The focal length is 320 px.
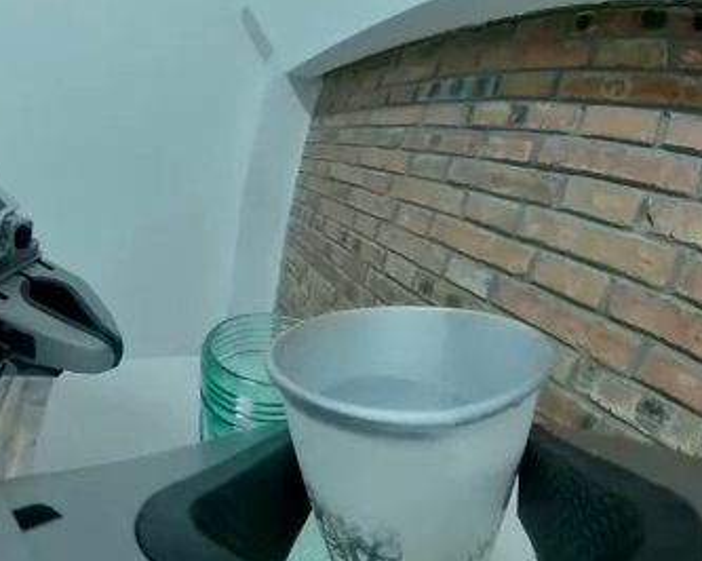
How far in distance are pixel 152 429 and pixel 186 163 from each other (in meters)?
1.162

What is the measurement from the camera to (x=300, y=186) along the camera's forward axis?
124.4 centimetres

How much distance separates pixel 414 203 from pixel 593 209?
37.7 cm

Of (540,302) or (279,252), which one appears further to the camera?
(279,252)

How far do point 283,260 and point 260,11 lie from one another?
104.4cm

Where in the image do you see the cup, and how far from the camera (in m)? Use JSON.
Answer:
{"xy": [401, 452], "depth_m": 0.053}

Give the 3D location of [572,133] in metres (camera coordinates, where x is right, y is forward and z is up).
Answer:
(0.315, 0.366, 0.217)

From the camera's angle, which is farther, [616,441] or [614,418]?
[614,418]

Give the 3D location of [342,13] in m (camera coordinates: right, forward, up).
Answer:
(-0.053, 0.741, 0.744)

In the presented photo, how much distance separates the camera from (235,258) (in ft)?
4.465

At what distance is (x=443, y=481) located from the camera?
56mm

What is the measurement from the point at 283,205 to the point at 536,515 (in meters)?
1.346

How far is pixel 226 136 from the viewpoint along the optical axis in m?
1.233

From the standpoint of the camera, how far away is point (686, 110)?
227 millimetres

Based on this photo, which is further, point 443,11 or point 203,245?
point 203,245

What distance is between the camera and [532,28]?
411 millimetres

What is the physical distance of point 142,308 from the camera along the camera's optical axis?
1.348 meters

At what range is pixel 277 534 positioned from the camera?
72mm

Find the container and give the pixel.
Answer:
[243,368]
